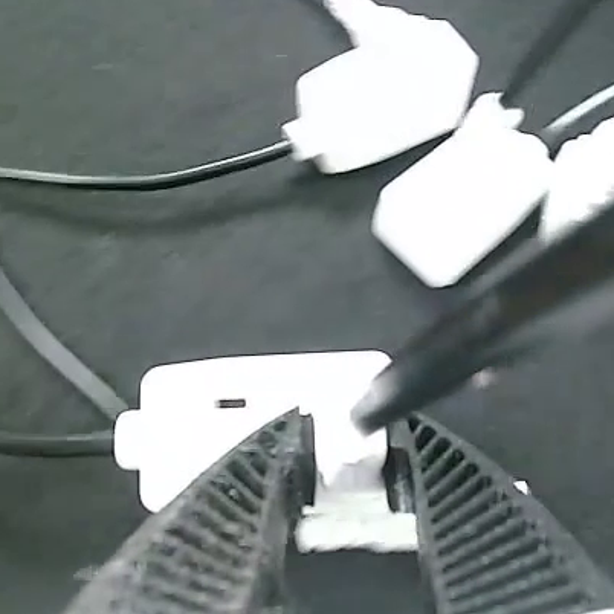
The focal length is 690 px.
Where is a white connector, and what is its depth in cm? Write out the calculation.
Position in the image: (394, 92)
Endpoints: (360, 167), (406, 13)
Size in pixels = √((406 − 360)² + (167 − 13)²) = 161 px
True size ≈ 5.1 cm
Distance = focal length × true size / size in pixels = 690 × 5.1 / 161 = 21.9 cm
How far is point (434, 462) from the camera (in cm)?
11.7
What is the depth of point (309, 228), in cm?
20.6
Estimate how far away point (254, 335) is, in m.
0.19
